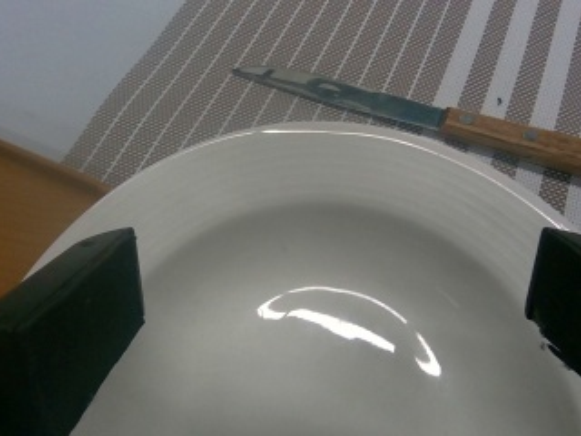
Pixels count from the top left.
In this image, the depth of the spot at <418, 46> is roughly 207 mm.
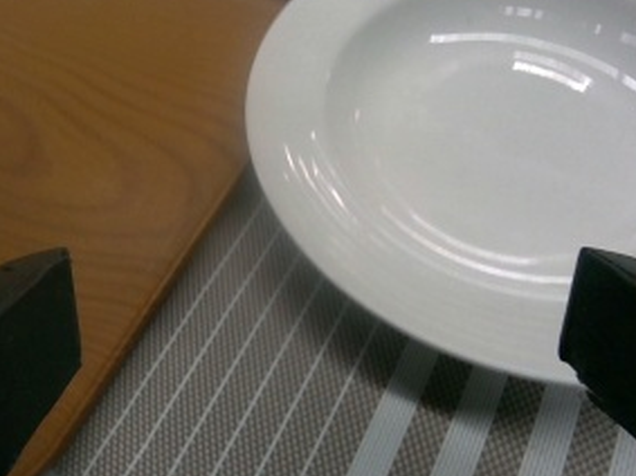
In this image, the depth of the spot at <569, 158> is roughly 204 mm.
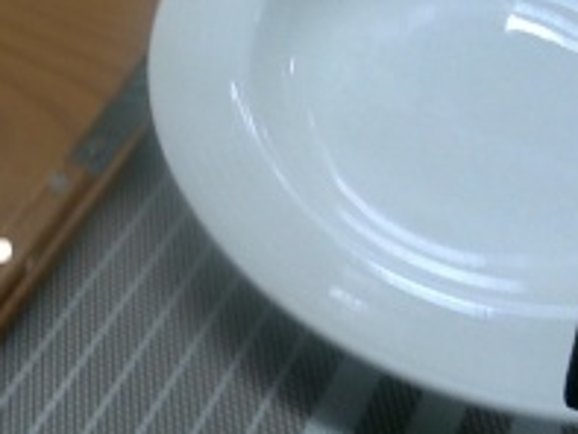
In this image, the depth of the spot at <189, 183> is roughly 168 mm.
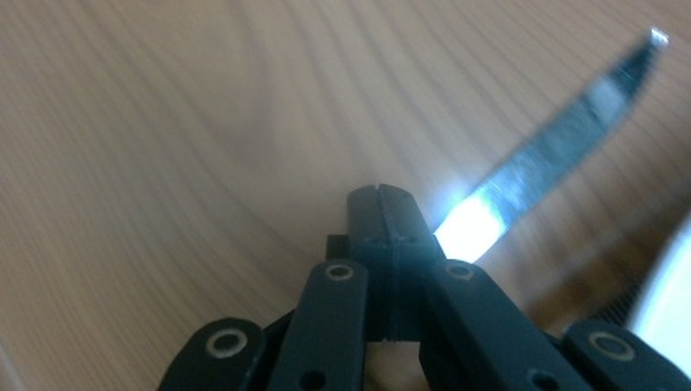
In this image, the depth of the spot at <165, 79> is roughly 123 mm.
